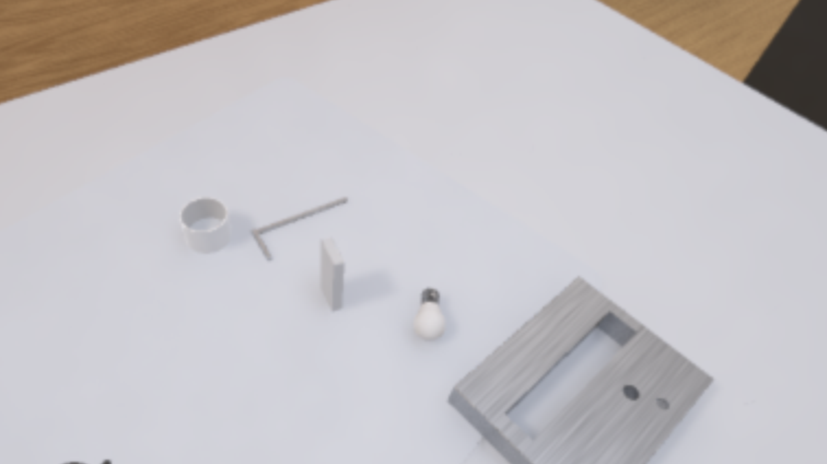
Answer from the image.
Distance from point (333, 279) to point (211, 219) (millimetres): 124
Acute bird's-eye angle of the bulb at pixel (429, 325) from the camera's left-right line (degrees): 88
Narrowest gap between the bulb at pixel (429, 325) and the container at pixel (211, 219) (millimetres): 143
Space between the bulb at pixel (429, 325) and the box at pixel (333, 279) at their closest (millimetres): 48
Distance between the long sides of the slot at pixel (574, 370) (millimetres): 21
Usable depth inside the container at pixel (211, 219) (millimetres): 21
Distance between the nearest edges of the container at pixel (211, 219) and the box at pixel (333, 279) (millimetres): 77
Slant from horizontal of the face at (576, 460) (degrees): 0
